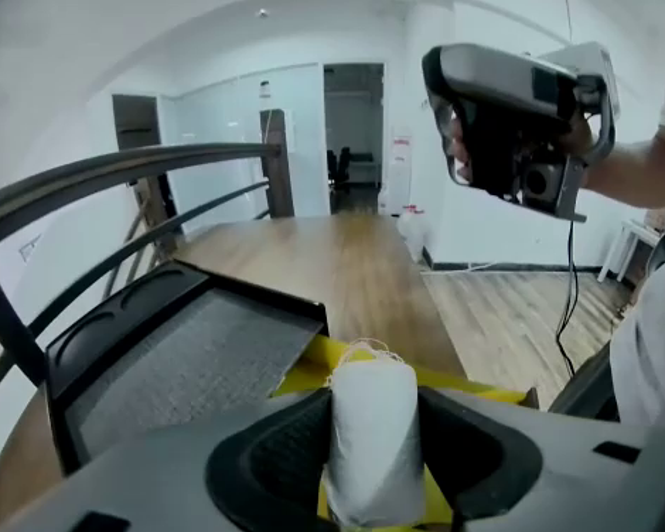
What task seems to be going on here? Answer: Picking up or moving an item with a gripper
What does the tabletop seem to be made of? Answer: The tabletop seems to be made of wood.
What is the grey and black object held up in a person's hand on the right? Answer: A hand-held gripper device
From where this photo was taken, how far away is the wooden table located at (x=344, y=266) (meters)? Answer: 0.39 m.
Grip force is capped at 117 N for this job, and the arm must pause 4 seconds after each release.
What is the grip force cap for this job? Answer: The grip force is capped at 117 N.
